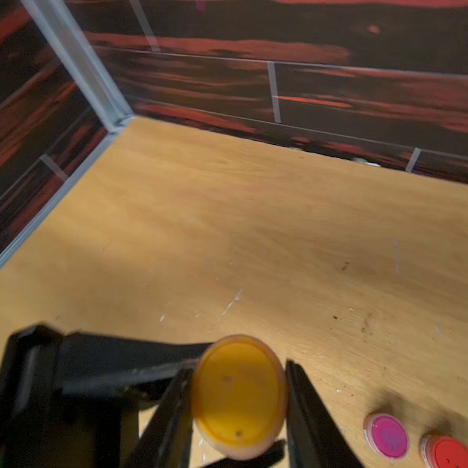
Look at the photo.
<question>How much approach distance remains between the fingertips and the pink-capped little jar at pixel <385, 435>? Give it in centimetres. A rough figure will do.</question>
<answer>8 centimetres ahead.</answer>
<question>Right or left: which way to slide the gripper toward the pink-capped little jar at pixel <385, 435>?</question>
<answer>Looks like right.</answer>
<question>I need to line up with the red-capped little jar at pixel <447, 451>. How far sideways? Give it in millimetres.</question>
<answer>187 millimetres right or so.</answer>
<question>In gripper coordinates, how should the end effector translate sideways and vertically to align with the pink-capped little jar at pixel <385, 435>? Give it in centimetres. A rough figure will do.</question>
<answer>Go 14 centimetres right and 18 centimetres down.</answer>
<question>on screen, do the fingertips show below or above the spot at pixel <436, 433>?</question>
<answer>The fingertips appear above the spot at pixel <436, 433> in the picture.</answer>
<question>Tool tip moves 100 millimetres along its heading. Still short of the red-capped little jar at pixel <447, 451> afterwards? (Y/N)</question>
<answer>N</answer>
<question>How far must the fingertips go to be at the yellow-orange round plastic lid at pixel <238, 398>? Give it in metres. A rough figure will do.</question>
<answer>I estimate 0.01 metres.</answer>
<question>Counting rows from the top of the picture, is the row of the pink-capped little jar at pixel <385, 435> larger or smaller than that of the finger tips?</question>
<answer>The row number is larger for the pink-capped little jar at pixel <385, 435>.</answer>
